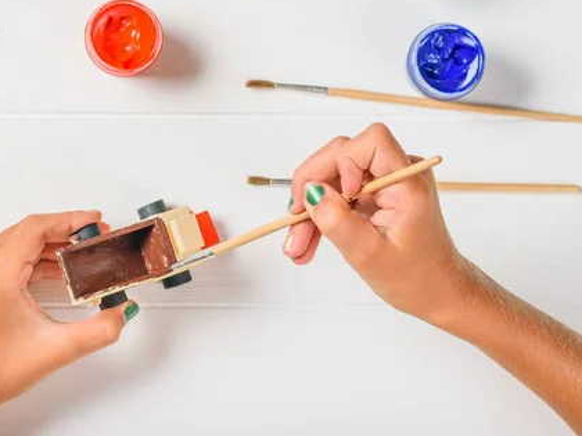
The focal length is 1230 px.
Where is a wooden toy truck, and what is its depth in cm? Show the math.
Position in the image: (133, 253)
Edge pixels: (65, 280), (212, 223)
Span in the image = sqrt((212 - 65)**2 + (280 - 223)**2) = 158 px
Actual span ~ 7.1 cm
Depth = focal length * actual span / span in the image = 1230 * 7.1 / 158 = 55.3 cm
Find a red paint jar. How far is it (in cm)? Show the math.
Position in the image: (124, 38)
Edge pixels: (89, 21), (158, 54)
Span in the image = sqrt((158 - 89)**2 + (54 - 21)**2) = 76 px
Actual span ~ 3.9 cm
Depth = focal length * actual span / span in the image = 1230 * 3.9 / 76 = 63.1 cm
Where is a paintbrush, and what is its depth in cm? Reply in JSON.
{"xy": [420, 103], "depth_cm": 63.1}
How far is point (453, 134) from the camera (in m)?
0.635
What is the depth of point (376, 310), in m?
0.630
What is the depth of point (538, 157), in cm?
63.8
